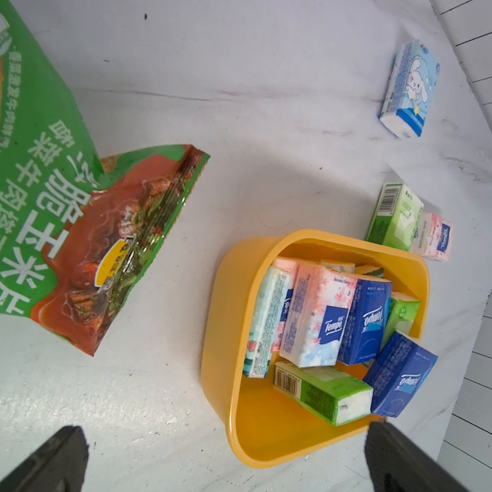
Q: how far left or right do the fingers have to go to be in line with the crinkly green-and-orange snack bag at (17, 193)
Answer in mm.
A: Left by 79 millimetres.
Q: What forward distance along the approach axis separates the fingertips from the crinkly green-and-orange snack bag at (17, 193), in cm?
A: Approx. 5.5 centimetres.
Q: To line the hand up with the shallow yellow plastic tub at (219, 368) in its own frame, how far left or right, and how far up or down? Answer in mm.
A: Right by 1 millimetre; down by 63 millimetres.
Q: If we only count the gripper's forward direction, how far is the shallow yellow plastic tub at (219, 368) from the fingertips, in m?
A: Approx. 0.093 metres.
